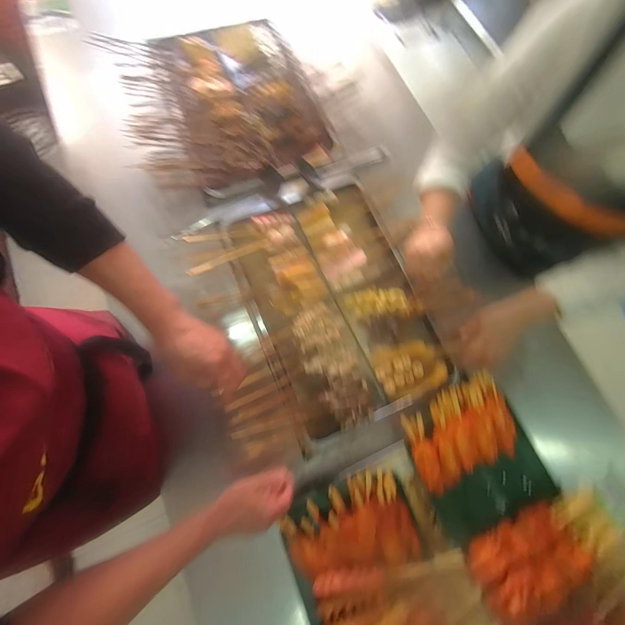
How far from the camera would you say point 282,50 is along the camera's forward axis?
0.911 m

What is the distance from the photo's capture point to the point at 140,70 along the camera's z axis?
813 millimetres

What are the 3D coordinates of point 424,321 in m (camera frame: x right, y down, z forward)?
(0.268, 0.022, 0.656)

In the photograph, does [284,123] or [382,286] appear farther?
[284,123]

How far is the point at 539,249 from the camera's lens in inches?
23.35

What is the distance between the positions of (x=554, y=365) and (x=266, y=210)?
0.860 metres

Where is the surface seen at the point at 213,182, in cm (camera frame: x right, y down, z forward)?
(-26.4, -34.7, 73.1)

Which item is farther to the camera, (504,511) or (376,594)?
(504,511)

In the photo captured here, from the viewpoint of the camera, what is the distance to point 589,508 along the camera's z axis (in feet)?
1.779

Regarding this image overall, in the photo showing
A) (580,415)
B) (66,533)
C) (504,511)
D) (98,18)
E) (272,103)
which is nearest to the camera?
(66,533)

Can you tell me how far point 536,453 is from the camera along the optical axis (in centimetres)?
64.8

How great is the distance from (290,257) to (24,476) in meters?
0.588

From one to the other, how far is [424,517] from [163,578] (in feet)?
1.560

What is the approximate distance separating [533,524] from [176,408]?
82.9 centimetres

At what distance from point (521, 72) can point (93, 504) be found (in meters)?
0.951

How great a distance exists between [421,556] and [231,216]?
857mm

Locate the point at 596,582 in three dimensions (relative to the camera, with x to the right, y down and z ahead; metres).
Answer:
(0.528, 0.503, 0.508)

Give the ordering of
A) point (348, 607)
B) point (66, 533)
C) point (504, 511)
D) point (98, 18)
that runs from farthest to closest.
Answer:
point (98, 18), point (504, 511), point (348, 607), point (66, 533)

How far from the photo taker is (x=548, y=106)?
16.80 inches

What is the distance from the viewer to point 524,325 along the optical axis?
570 millimetres

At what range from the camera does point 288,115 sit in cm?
79.5

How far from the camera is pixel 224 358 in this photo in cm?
39.3

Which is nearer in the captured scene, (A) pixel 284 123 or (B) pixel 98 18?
(A) pixel 284 123
